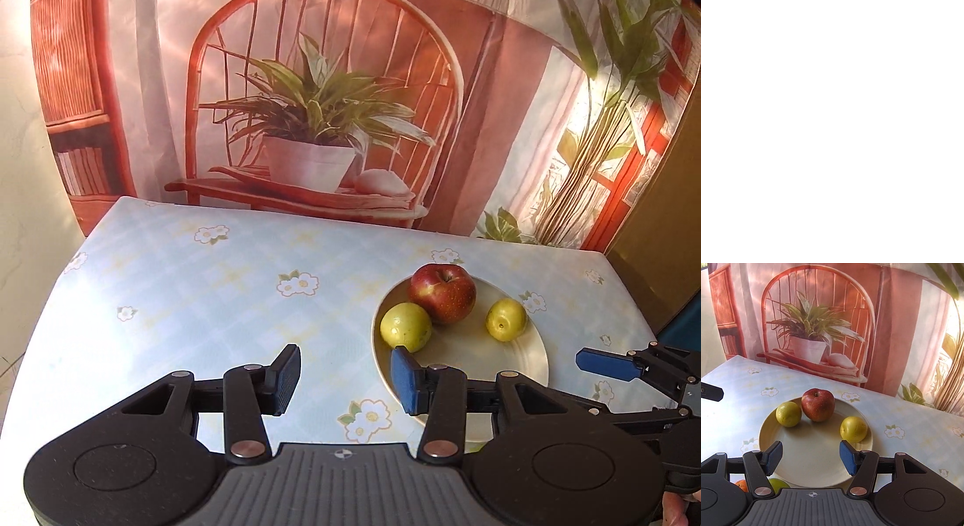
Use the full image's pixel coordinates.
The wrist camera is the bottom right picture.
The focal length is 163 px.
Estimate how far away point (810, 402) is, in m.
0.29
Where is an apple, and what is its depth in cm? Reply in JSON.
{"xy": [818, 404], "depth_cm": 28.1}
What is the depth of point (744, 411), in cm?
35.4
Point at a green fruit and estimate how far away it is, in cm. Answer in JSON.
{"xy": [788, 414], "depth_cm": 28.7}
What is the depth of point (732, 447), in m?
0.28
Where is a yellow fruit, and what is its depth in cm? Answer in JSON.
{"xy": [853, 429], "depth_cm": 25.5}
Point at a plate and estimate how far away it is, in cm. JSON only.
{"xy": [816, 462], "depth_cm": 25.4}
